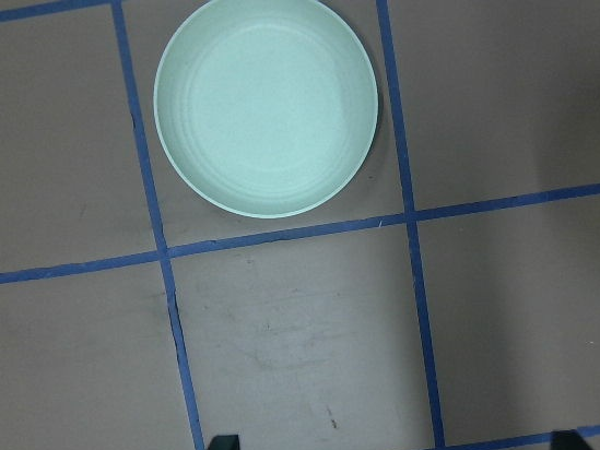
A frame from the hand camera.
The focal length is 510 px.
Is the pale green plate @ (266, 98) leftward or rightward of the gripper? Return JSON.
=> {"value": "left"}
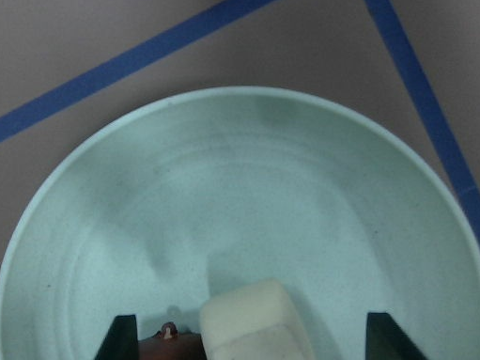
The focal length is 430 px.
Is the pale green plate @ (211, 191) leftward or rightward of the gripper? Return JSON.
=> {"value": "left"}
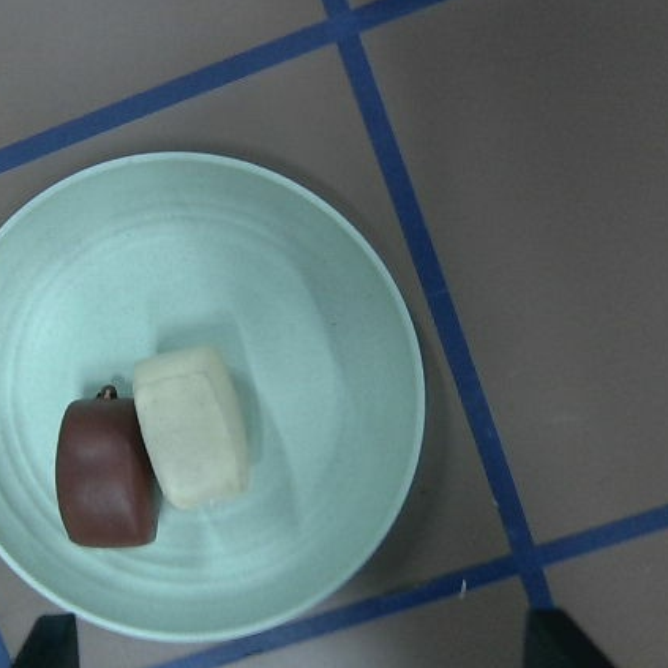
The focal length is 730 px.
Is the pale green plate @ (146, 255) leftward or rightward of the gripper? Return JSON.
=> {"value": "left"}
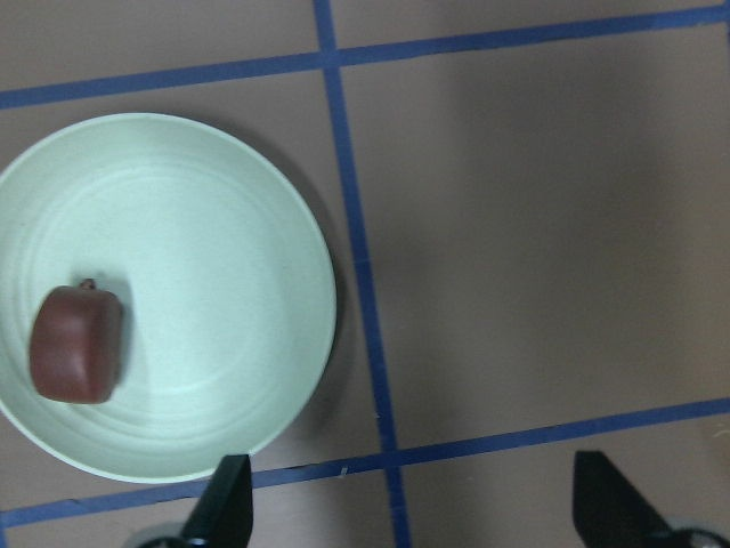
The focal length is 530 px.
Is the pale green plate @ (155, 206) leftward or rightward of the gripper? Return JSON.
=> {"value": "left"}
